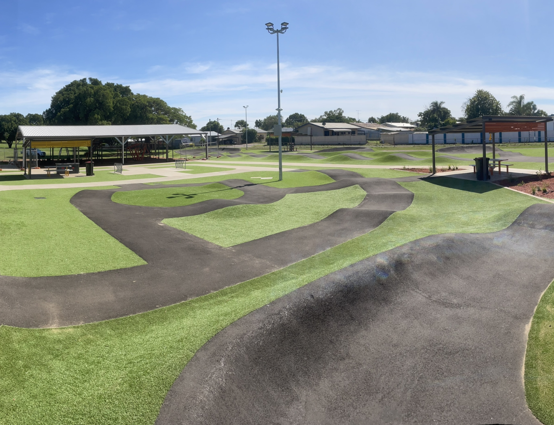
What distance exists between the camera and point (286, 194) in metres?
23.3

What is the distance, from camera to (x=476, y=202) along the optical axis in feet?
62.0

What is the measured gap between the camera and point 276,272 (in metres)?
10.5

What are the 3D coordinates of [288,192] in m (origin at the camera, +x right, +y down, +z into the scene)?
(0.67, -1.17, 24.19)

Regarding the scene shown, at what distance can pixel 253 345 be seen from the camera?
652 cm

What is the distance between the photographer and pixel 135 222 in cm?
1580

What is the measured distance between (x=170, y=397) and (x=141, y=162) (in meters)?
49.9

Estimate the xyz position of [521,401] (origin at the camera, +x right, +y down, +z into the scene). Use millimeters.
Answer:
(3151, 2437, 5457)

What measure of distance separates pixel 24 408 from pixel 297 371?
11.4 ft

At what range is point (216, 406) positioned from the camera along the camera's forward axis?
5309 mm

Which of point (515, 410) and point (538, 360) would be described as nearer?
point (515, 410)

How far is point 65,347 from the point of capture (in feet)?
22.1

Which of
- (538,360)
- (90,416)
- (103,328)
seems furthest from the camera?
(103,328)

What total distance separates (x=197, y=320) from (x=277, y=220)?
360 inches

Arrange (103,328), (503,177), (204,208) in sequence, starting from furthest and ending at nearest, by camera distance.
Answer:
(503,177) → (204,208) → (103,328)

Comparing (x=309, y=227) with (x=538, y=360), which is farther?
(x=309, y=227)

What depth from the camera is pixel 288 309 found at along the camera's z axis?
7.56 metres

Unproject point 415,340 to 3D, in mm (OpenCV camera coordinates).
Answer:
(2263, 2089, 6918)

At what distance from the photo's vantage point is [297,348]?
21.5ft

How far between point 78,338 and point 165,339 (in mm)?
1498

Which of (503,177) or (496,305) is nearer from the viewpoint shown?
(496,305)

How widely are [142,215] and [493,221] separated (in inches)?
522

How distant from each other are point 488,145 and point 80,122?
221 feet
